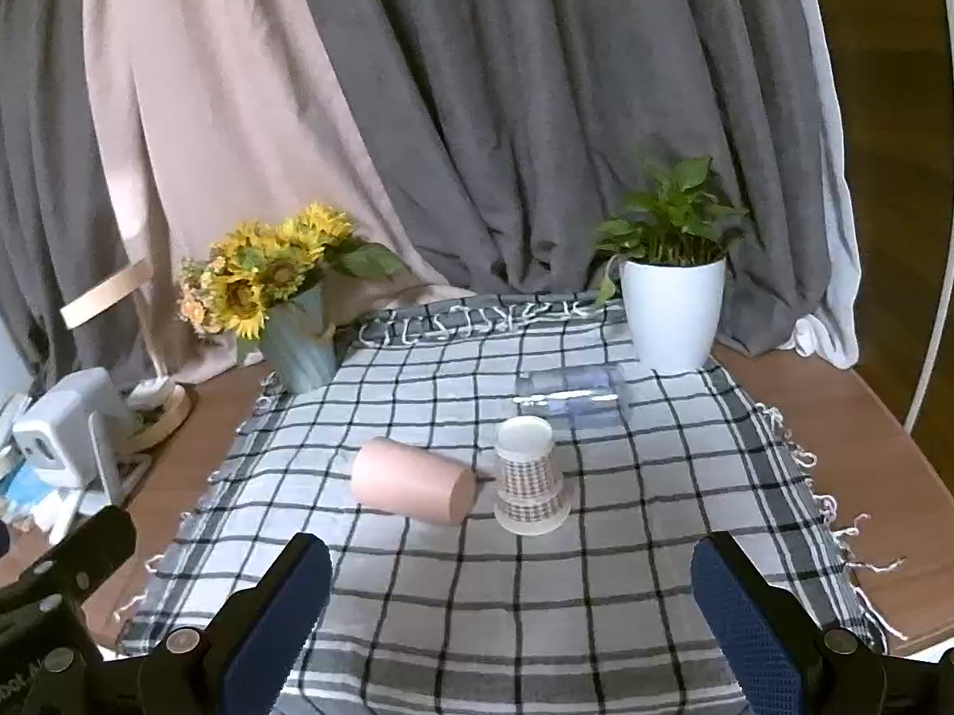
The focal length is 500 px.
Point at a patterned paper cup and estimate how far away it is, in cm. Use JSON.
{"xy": [530, 485], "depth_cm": 41.4}
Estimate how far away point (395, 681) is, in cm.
32.9
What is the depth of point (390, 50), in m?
0.525
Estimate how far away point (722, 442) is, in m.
0.498
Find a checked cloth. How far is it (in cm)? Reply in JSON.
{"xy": [472, 638], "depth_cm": 35.7}
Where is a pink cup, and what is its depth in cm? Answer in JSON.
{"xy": [413, 479], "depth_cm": 44.6}
